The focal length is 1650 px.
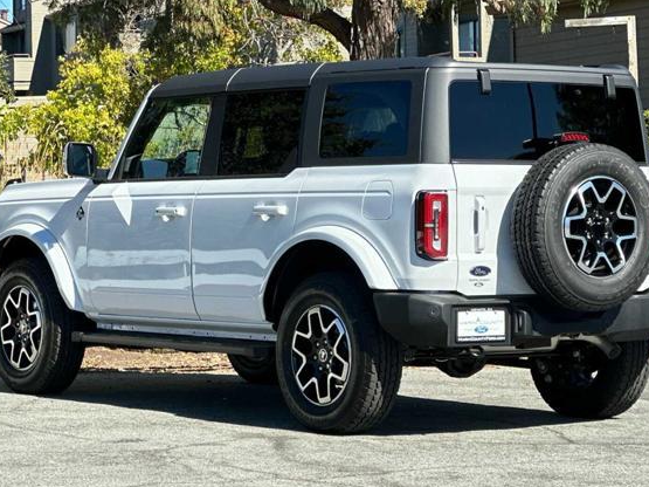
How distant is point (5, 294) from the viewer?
454 inches

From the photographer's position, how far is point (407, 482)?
7.66m

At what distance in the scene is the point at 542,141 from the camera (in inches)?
368

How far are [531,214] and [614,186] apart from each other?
0.55 m

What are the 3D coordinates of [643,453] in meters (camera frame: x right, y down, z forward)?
(1.68, 1.10, 8.67)

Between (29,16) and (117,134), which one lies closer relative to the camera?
(117,134)

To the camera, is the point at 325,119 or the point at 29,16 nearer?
the point at 325,119

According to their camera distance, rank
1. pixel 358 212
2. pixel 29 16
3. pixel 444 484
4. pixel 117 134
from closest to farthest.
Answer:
pixel 444 484
pixel 358 212
pixel 117 134
pixel 29 16

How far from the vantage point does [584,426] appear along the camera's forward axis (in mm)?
9841

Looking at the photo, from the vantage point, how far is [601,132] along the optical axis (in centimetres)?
972

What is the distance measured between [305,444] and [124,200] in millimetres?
2540

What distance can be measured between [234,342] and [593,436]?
2.27 metres

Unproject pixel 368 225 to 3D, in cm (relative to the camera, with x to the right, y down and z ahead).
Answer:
(24, -10, 898)

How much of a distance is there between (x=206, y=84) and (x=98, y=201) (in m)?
1.15

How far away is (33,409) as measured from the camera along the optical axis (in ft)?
34.6

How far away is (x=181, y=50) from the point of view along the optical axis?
1114 inches

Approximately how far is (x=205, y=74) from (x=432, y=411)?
8.57 feet

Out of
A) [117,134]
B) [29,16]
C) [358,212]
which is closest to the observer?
[358,212]

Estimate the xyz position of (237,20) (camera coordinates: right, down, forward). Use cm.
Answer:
(-152, -392, 2904)

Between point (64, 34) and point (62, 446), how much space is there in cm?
4375

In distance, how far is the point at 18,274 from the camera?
37.4 ft

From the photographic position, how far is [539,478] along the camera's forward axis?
781 cm
